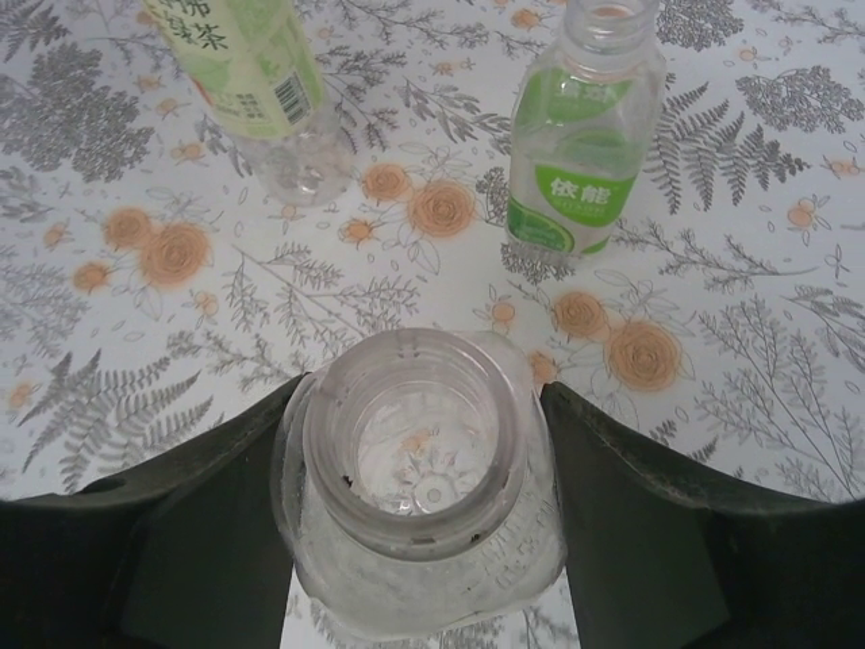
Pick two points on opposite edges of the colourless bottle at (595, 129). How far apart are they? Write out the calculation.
Real size: about 5.6 cm
Endpoints: (515, 109), (649, 143)
Size in pixels = sqrt((649 - 515)^2 + (143 - 109)^2) = 138 px
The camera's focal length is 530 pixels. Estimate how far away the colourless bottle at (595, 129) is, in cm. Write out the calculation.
Depth = focal length * real size / size in pixels = 530 * 5.6 / 138 = 21.5 cm
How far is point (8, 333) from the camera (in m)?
0.331
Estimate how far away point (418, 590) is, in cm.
11.8
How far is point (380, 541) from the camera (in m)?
0.113
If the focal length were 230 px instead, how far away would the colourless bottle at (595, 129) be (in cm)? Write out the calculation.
Depth = focal length * real size / size in pixels = 230 * 5.6 / 138 = 9.3 cm
